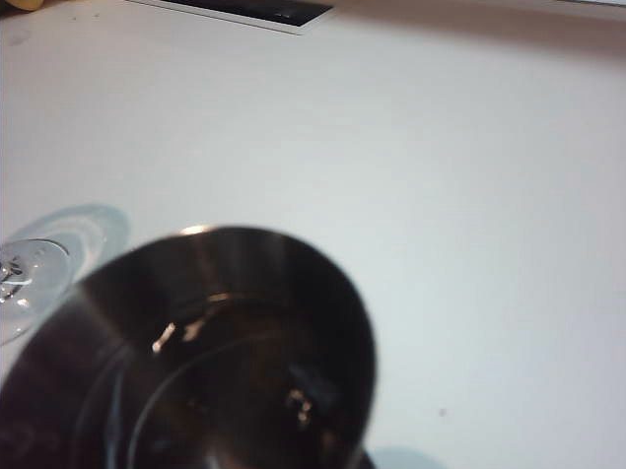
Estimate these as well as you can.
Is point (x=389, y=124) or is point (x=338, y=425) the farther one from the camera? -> point (x=389, y=124)
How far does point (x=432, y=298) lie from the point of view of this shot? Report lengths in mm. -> 202
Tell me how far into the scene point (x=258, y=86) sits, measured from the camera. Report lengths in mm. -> 376
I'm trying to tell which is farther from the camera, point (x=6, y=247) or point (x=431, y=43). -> point (x=431, y=43)
